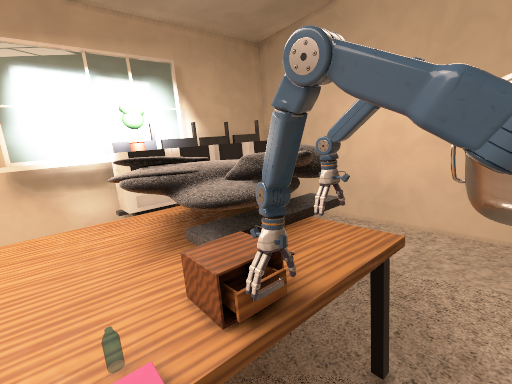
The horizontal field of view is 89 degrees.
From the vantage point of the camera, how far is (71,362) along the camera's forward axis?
24.52 inches

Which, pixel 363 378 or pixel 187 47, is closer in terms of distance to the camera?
pixel 363 378

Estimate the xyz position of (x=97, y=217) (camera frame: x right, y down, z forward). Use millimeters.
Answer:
(-2029, 326, 3323)

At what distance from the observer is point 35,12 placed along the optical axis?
109.72 inches

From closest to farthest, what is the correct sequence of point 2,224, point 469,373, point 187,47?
point 469,373 → point 2,224 → point 187,47

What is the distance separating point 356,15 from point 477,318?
3455 millimetres

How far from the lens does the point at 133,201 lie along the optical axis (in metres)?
2.999

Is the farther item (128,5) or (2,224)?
(128,5)

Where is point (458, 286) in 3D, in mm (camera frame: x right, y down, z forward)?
(1564, 730, 2005)

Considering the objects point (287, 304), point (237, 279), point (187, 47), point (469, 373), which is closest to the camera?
point (287, 304)

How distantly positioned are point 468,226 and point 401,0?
2.592m

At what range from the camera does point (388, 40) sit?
3060 millimetres

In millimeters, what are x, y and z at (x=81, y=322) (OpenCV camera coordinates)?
(-519, 388, 772)

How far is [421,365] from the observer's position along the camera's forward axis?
4.471ft

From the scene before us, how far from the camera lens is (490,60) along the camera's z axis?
2433mm

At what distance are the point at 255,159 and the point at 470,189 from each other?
3.648 ft

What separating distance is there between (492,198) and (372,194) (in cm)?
332.8

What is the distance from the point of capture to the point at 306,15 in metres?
3.823

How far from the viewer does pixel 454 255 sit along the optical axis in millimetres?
2490

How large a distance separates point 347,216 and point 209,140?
2.402 metres

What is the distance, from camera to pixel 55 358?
2.099 ft

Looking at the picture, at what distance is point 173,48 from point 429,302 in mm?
4205
